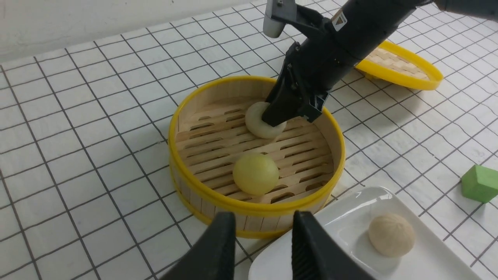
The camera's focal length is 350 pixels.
**Question:** Horizontal position check: is the yellow bun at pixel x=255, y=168 right or left of the plate at pixel x=431, y=263 in the image?
1. right
2. left
**Answer:** 2. left

**Question:** To place the plate at pixel x=431, y=263 at the yellow bun, would a person move it down or up in the picture?
1. up
2. down
**Answer:** 1. up

**Question:** Estimate the width of the yellow bun: is it below 1 in?
1. No
2. Yes
**Answer:** 1. No

